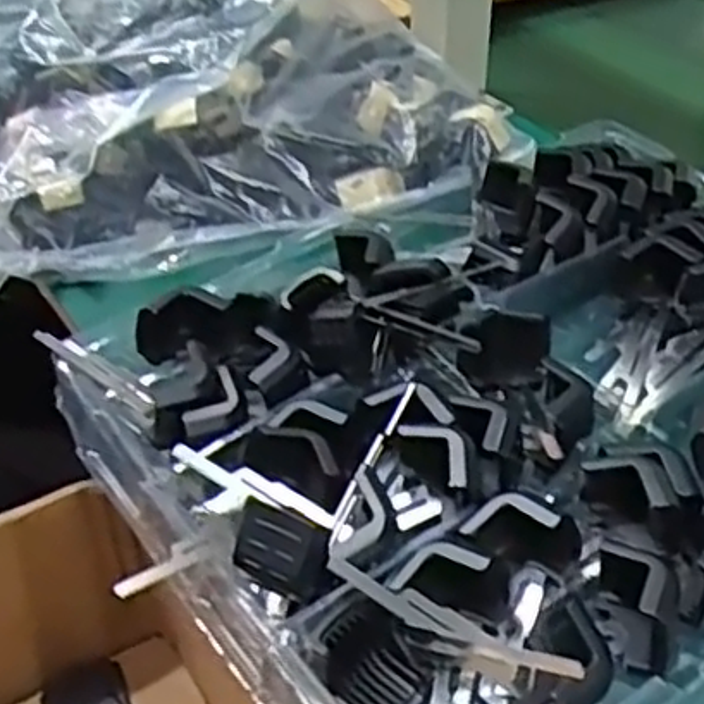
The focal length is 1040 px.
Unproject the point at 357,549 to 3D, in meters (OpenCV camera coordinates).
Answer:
(0.002, 0.073, 0.381)

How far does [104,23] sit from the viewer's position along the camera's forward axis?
80.7cm

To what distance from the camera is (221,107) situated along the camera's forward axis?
0.683 m

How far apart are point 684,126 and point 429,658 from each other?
607mm

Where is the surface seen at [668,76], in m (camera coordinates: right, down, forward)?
(0.270, -0.234, 0.879)

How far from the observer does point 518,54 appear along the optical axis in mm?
848

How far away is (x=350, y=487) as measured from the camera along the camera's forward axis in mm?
399

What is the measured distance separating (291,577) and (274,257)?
0.225 meters

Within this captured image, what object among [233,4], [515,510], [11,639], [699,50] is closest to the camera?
[515,510]

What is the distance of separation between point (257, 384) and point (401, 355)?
0.237ft

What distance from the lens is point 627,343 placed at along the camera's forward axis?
50.8 cm

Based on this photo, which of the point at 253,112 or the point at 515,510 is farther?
the point at 253,112

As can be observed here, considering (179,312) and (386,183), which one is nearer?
(179,312)

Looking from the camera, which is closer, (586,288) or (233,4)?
(586,288)

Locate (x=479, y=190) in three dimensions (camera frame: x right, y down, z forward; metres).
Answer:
(0.073, -0.092, 0.593)

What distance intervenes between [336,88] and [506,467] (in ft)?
1.076

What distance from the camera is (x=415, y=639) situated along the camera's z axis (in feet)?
1.210

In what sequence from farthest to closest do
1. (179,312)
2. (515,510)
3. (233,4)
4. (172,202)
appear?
(233,4) → (172,202) → (179,312) → (515,510)

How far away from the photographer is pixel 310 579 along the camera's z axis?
37.7cm

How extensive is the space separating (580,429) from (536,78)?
1.562 ft

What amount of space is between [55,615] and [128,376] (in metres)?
0.350

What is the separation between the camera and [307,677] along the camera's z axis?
349 millimetres

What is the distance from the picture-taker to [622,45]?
2.966 ft
